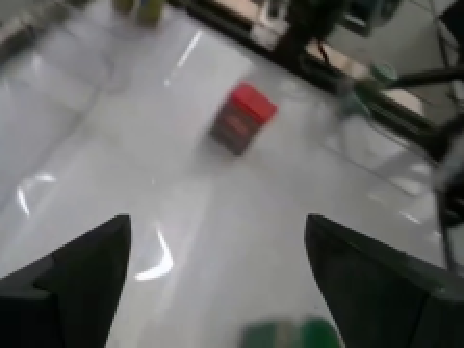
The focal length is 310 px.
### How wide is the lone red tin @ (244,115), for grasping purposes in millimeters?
62

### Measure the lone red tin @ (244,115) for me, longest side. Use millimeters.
92

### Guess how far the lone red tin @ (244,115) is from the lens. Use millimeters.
416

